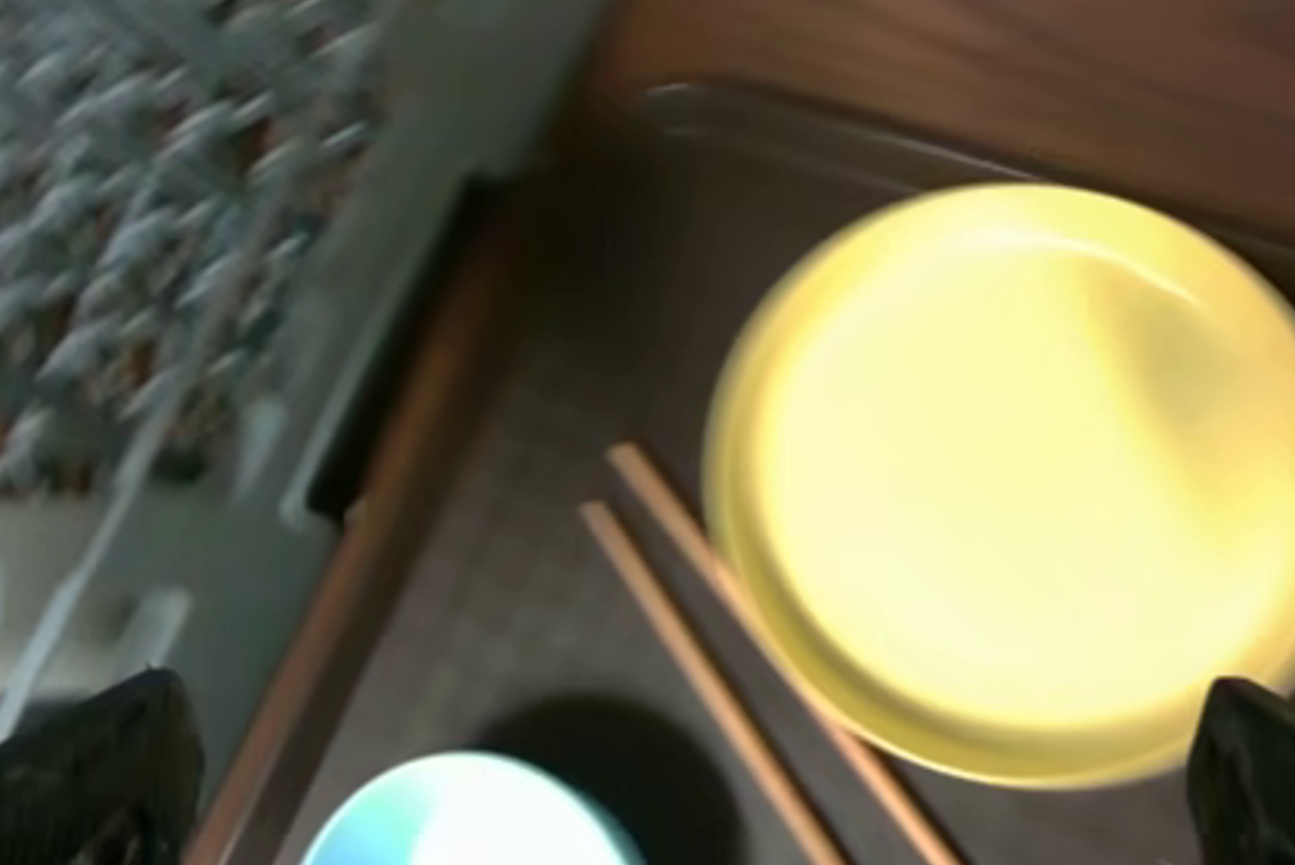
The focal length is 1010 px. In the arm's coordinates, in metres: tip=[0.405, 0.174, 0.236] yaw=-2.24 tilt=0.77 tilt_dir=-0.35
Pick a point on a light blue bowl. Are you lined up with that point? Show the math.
Light blue bowl: at (466, 863)
Spot straight below the gripper: (904, 720)
Gap right in the picture ≈ -0.149 m
Gap up in the picture ≈ -0.049 m
Picture right, in the arm's axes = (cos(yaw), sin(yaw)) = (cos(-2.24), sin(-2.24)) = (-0.620, -0.784)
Picture up, in the arm's axes = (-sin(yaw), cos(yaw)) = (0.784, -0.620)
Move = gap right · picture right + gap up · picture up = -0.149 · (-0.620, -0.784) + (-0.049) · (0.784, -0.620) = (0.054, 0.147) m
New position = tip + move = (0.405, 0.174) + (0.054, 0.147) = (0.459, 0.321) m
Distance to move = √(0.054² + 0.147²) = 0.157 m
Lined up (within 0.02 m)? 0.157 ≥ 0.02, so no
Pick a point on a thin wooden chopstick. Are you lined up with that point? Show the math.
Thin wooden chopstick: at (825, 854)
Spot straight below the gripper: (904, 720)
Gap right in the picture ≈ -0.027 m
Gap up in the picture ≈ -0.040 m
Picture right, in the arm's axes = (cos(yaw), sin(yaw)) = (cos(-2.24), sin(-2.24)) = (-0.620, -0.784)
Picture up, in the arm's axes = (-sin(yaw), cos(yaw)) = (0.784, -0.620)
Move = gap right · picture right + gap up · picture up = -0.027 · (-0.620, -0.784) + (-0.040) · (0.784, -0.620) = (-0.015, 0.046) m
New position = tip + move = (0.405, 0.174) + (-0.015, 0.046) = (0.390, 0.220) m
Distance to move = √((-0.015)² + 0.046²) = 0.048 m
Lined up (within 0.02 m)? 0.048 ≥ 0.02, so no
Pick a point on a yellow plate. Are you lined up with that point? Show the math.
Yellow plate: at (1039, 482)
Spot straight below the gripper: (904, 720)
Gap right in the picture ≈ 0.046 m
Gap up in the picture ≈ 0.073 m
Picture right, in the arm's axes = (cos(yaw), sin(yaw)) = (cos(-2.24), sin(-2.24)) = (-0.620, -0.784)
Picture up, in the arm's axes = (-sin(yaw), cos(yaw)) = (0.784, -0.620)
Move = gap right · picture right + gap up · picture up = 0.046 · (-0.620, -0.784) + 0.073 · (0.784, -0.620) = (0.029, -0.081) m
New position = tip + move = (0.405, 0.174) + (0.029, -0.081) = (0.434, 0.093) m
Distance to move = √(0.029² + (-0.081)²) = 0.086 m
Lined up (within 0.02 m)? 0.086 ≥ 0.02, so no
